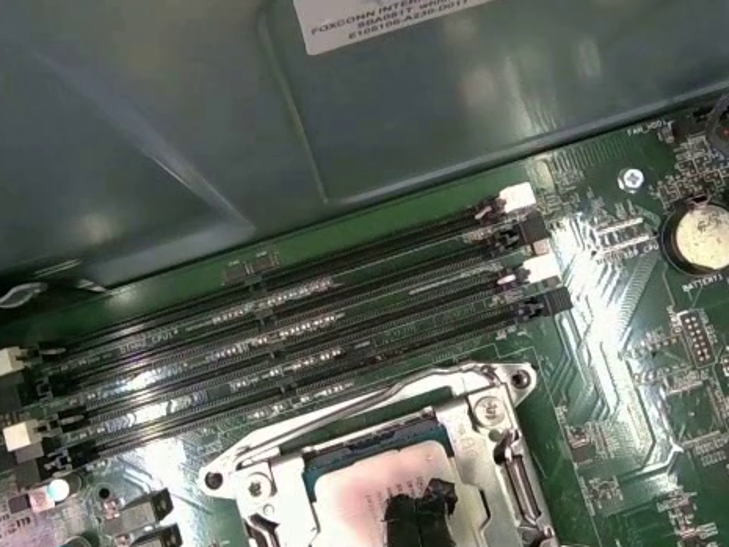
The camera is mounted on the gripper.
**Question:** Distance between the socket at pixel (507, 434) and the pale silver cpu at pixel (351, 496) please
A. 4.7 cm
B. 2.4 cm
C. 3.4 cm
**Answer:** A

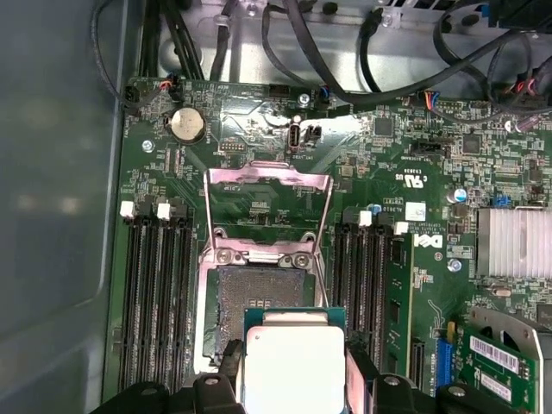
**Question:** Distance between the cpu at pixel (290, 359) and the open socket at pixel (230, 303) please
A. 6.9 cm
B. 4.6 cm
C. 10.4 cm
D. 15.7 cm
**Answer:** A

